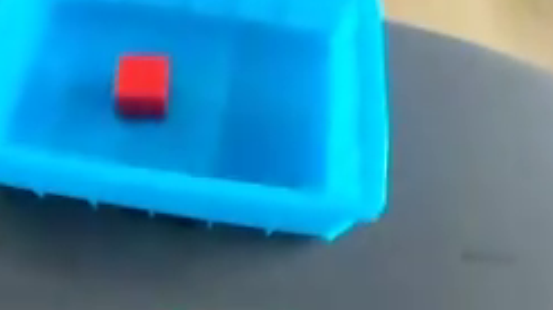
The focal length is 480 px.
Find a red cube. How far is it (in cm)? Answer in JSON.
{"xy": [140, 86], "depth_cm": 27.0}
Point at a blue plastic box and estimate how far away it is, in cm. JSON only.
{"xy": [270, 142], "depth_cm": 30.0}
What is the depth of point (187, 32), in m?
0.325
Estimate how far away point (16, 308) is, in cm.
24.4
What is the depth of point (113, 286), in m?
0.257
